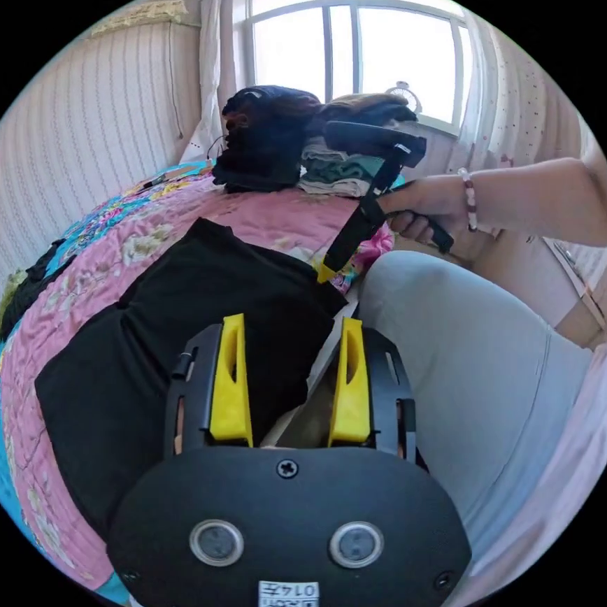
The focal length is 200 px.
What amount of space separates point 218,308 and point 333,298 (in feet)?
0.64

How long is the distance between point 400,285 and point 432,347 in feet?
0.42

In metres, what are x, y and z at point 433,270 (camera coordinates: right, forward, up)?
(0.214, 0.283, 0.056)

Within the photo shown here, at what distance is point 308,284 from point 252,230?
22.2cm

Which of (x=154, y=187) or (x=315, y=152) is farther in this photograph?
(x=154, y=187)

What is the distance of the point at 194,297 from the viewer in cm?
29.5

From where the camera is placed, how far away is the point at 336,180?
59.6 cm

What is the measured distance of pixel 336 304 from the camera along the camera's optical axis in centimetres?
34.7

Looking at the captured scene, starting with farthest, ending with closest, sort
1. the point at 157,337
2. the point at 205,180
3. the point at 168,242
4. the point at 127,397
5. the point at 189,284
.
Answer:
the point at 205,180, the point at 168,242, the point at 189,284, the point at 157,337, the point at 127,397

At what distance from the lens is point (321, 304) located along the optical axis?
33.1 cm

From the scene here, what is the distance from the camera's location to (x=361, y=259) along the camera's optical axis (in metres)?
0.43

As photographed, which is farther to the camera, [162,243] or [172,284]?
[162,243]

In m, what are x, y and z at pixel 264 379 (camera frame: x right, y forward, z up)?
(-0.051, 0.245, -0.100)

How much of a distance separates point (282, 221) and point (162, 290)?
322mm

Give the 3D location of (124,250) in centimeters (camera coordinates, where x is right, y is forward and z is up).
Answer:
(-55.4, 44.6, 17.7)

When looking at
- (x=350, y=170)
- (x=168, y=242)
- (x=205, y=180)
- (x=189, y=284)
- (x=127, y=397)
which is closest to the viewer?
(x=127, y=397)

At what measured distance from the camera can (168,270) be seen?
1.106 ft

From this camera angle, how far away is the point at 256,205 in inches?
21.73

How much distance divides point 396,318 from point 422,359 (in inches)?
3.30

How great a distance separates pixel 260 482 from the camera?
0.04m

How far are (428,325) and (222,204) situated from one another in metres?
0.68

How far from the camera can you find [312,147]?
23.84 inches

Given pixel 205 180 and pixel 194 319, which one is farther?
pixel 205 180
